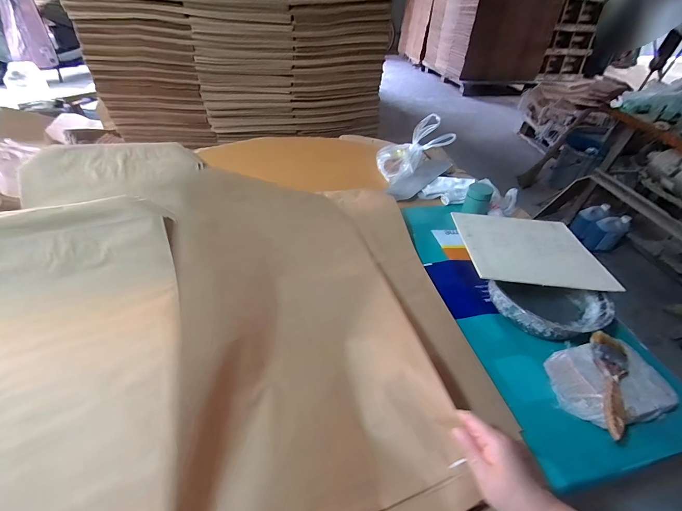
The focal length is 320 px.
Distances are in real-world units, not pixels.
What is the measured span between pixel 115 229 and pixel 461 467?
2.190ft

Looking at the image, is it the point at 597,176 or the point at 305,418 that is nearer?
the point at 305,418

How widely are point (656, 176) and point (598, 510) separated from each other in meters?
1.557

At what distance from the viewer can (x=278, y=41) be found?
1.210 m

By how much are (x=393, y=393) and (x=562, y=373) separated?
1.002ft

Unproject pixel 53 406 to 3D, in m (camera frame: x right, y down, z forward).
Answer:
(-0.369, 0.194, 0.406)

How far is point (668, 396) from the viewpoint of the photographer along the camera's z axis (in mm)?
490

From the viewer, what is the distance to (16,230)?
533 millimetres

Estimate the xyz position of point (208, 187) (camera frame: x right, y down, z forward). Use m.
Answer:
(-0.262, -0.135, 0.626)

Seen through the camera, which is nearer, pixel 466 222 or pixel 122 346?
pixel 122 346

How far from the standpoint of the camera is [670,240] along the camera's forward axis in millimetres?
1512

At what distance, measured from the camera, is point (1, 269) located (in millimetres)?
513

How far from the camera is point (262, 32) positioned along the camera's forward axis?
3.889 feet

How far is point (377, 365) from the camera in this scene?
465 mm

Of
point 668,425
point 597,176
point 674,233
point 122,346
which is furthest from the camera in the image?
point 597,176

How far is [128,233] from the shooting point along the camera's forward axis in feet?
1.926

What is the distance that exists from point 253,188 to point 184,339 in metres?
0.412

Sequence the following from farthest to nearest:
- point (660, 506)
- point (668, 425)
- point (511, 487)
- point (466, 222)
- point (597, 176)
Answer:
point (597, 176) > point (660, 506) > point (466, 222) > point (668, 425) > point (511, 487)

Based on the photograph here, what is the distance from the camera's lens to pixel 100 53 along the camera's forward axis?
111.0 centimetres

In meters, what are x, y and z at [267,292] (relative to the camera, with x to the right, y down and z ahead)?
(-0.115, 0.058, 0.501)

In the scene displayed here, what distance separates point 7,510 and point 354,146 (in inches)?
48.61

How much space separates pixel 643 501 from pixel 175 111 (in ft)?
7.382
